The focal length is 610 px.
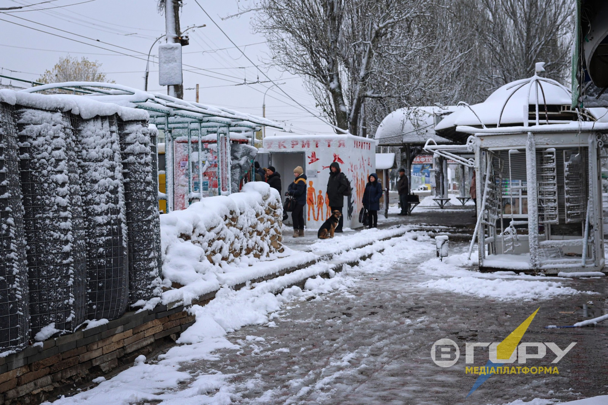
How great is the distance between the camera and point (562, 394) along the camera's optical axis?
452 centimetres

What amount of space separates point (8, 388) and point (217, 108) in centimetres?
598

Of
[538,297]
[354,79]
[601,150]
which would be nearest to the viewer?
[538,297]

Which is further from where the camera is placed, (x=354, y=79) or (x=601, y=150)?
(x=354, y=79)

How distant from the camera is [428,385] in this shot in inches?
193

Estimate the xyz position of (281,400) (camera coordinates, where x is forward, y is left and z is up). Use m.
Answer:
(4.58, 0.17, -1.48)

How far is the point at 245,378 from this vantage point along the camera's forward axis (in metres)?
5.14

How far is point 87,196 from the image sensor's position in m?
5.31

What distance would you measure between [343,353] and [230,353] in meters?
1.10

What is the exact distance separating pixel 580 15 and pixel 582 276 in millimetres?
6931

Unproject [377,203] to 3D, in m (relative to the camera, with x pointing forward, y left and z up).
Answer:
(17.78, -2.12, -0.04)

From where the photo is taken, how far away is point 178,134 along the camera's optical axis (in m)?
11.8

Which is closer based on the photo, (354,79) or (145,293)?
(145,293)

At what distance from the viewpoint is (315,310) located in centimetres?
798

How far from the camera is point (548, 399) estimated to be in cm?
441

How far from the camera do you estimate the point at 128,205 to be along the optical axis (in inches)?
229

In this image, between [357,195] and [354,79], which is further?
[354,79]

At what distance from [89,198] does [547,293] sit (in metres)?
6.48

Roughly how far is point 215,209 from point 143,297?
2.31 metres

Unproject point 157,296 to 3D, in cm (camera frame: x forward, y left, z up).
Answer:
(611, 146, -94)

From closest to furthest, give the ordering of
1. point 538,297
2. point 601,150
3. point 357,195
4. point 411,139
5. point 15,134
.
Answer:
point 15,134, point 538,297, point 601,150, point 357,195, point 411,139

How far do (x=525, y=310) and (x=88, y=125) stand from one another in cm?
560

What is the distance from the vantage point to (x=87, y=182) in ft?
17.5
